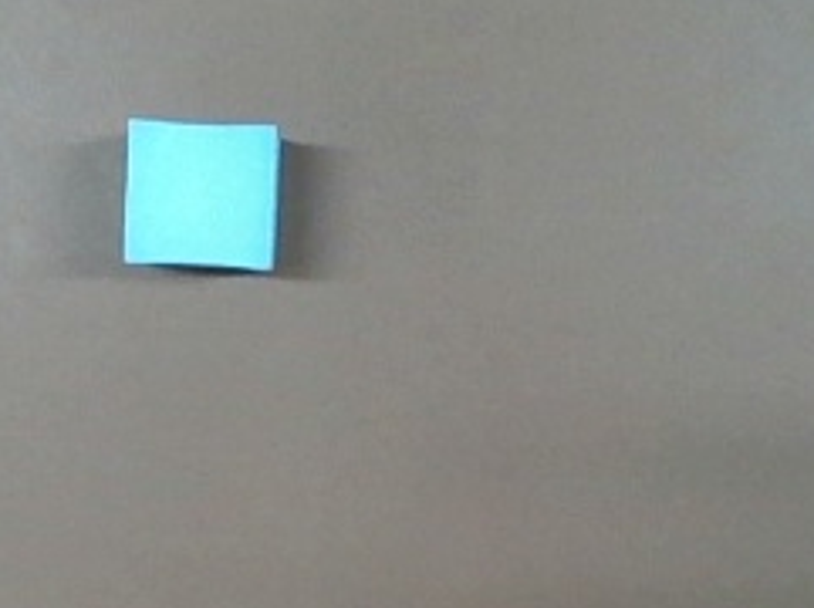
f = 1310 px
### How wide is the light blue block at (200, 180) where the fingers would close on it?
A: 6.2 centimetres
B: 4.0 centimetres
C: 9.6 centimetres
A

